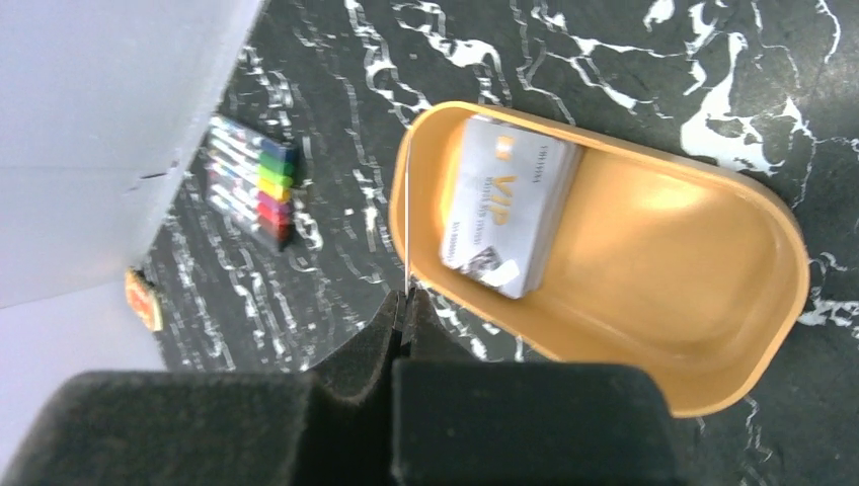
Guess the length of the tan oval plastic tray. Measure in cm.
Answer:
18.8
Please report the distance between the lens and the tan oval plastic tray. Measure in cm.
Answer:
20.7
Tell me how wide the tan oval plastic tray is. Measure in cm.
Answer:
10.3
